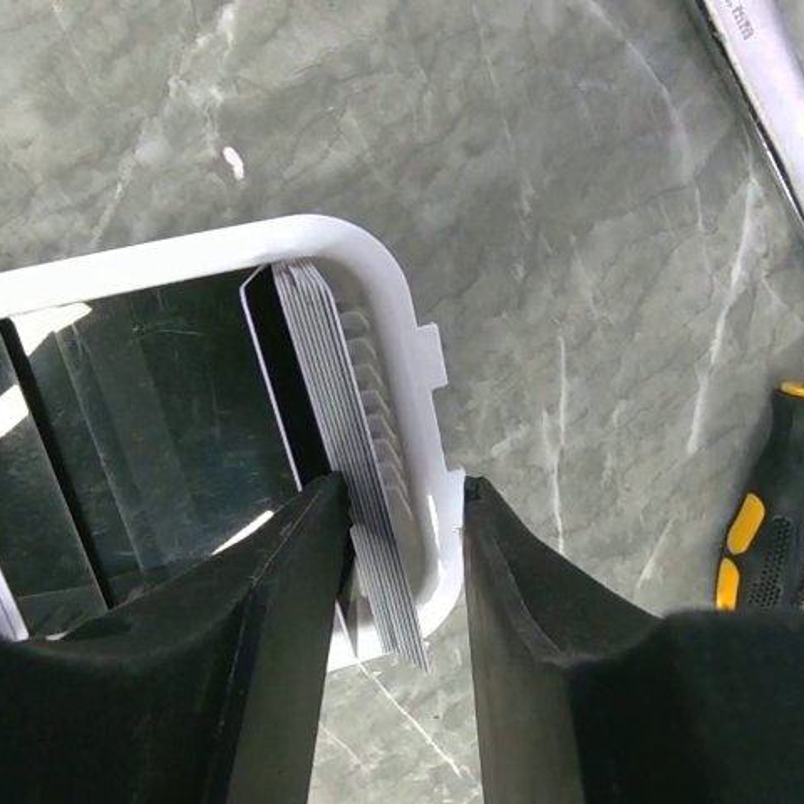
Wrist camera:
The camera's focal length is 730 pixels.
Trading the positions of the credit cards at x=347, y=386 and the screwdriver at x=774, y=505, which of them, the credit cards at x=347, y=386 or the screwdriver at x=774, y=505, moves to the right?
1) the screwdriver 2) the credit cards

2) the credit cards

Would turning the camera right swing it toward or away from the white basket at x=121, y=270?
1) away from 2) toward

1) away from

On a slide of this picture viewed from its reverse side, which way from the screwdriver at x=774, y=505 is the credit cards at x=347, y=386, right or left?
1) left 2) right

2) right

